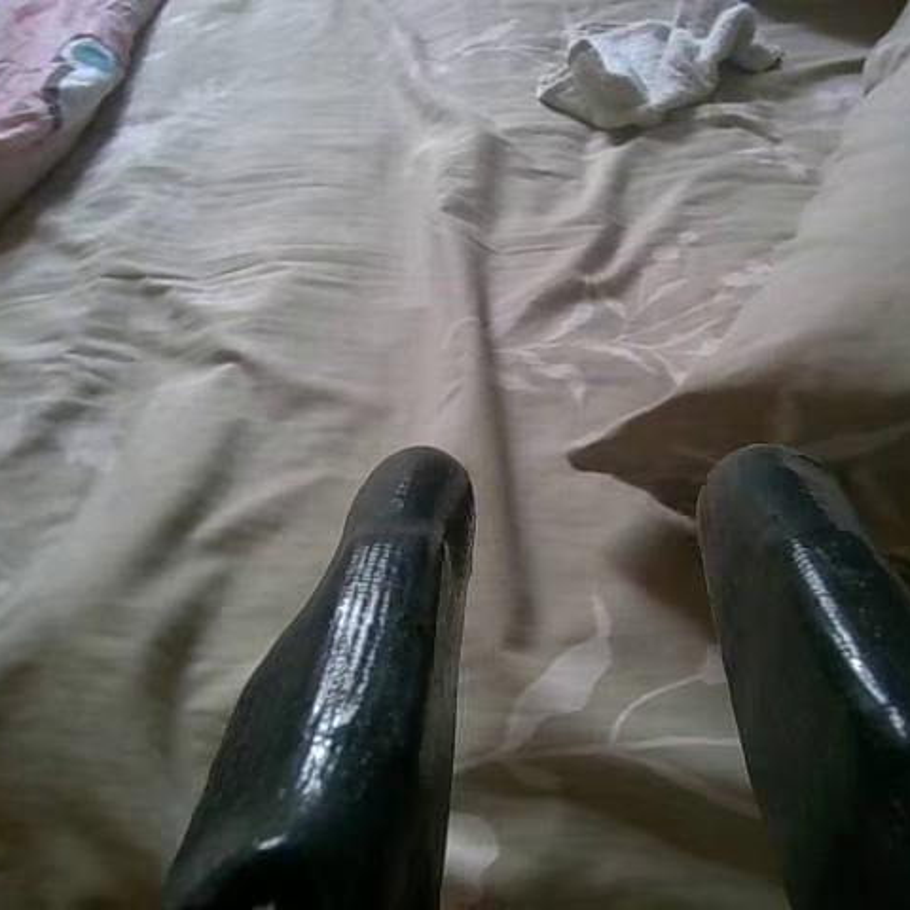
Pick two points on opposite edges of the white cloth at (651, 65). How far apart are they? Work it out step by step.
Real span ≈ 17.8 cm
Opposite edges: (539, 92), (761, 40)
Span in pixels = √((761 − 539)² + (92 − 40)²) = 228 px
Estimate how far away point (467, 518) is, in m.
0.095
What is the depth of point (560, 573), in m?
0.292
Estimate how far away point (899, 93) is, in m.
0.368
